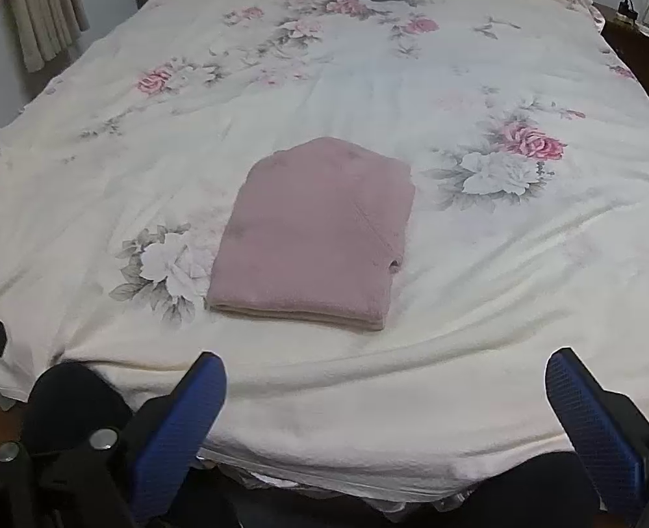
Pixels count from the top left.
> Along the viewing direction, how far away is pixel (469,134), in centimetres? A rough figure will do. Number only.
66
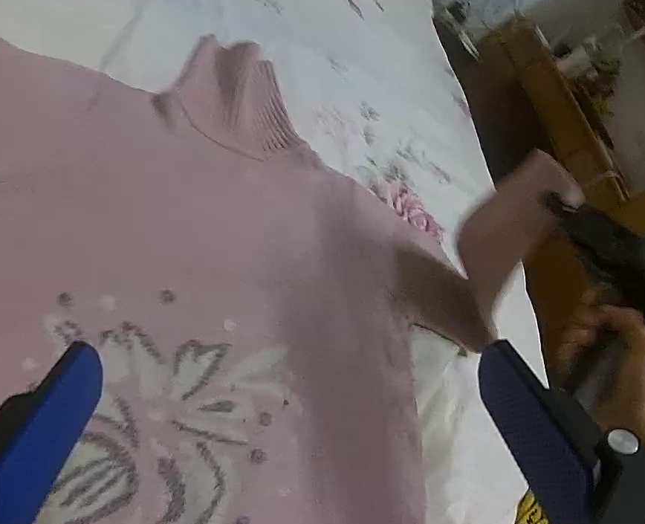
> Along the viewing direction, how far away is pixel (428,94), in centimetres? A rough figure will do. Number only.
96
